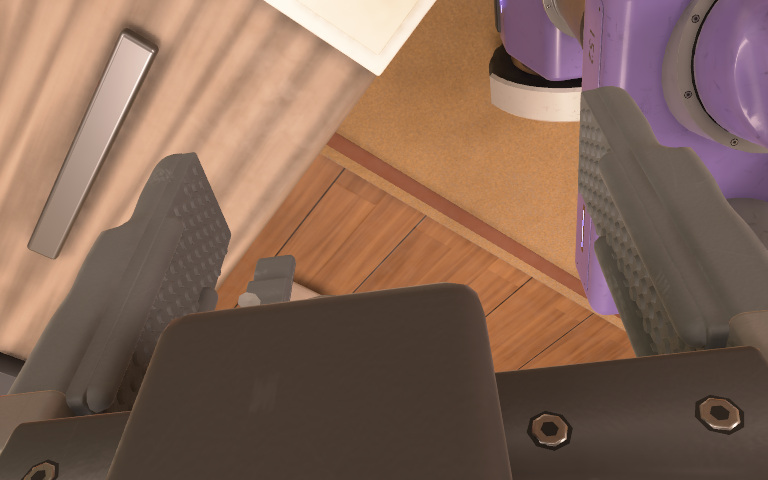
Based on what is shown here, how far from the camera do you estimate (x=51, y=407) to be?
0.310 ft

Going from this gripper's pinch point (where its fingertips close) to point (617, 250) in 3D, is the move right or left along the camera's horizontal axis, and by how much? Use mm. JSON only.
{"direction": "right", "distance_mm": 47}

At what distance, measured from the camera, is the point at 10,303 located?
89.7 cm

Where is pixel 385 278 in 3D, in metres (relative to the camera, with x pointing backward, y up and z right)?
(-1.917, -0.121, 0.005)

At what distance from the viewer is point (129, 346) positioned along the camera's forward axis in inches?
4.21

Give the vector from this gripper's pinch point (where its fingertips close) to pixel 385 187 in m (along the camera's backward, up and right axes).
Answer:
(-1.518, 0.126, 0.002)

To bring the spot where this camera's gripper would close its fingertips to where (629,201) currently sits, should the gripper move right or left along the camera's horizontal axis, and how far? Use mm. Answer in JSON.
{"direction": "right", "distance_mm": 43}

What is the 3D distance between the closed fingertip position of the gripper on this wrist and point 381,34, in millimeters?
498

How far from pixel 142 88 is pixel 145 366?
63.6cm

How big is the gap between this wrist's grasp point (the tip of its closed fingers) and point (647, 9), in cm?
40.4

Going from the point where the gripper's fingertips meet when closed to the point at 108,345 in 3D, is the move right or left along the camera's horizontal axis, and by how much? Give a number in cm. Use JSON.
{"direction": "left", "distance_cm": 4.9}

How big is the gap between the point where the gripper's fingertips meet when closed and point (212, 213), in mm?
48

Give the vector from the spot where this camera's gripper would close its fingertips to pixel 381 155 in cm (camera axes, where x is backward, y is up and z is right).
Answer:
(-145.3, 20.5, -0.8)

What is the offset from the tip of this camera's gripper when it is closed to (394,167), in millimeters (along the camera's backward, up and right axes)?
(-1477, 176, 27)

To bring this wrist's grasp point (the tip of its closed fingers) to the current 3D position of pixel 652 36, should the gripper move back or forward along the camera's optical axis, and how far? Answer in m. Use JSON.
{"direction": "forward", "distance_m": 0.325}

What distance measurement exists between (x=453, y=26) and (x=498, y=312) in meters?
0.982

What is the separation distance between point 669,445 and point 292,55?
644 mm

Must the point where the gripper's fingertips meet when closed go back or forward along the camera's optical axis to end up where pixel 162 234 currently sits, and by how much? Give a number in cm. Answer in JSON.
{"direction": "back", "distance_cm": 2.9}

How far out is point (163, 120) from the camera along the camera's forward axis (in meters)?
0.705

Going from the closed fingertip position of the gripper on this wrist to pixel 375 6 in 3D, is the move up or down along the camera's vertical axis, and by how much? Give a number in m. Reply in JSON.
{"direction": "up", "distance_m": 0.212}
